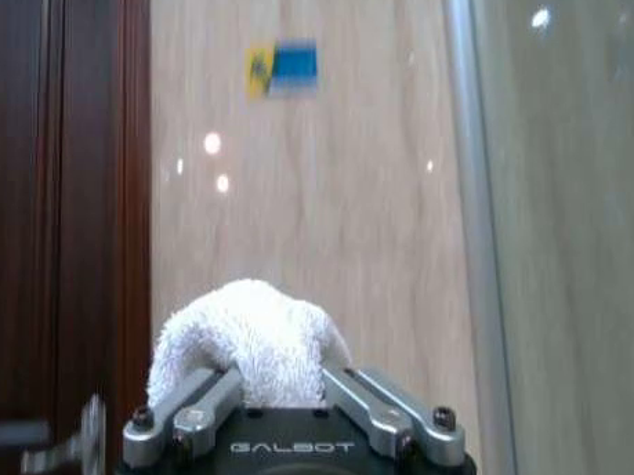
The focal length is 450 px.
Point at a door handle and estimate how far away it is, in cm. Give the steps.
Pixel: (86, 448)
Edges: (21, 462), (104, 464)
Apparent size = √((104 - 21)² + (464 - 462)²) = 83 px
Actual size ≈ 13.7 cm
Distance from the camera = focal length × actual size / apparent size = 450 × 13.7 / 83 = 74.3 cm
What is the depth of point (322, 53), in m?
0.742
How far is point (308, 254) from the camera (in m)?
0.694
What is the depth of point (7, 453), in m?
0.736
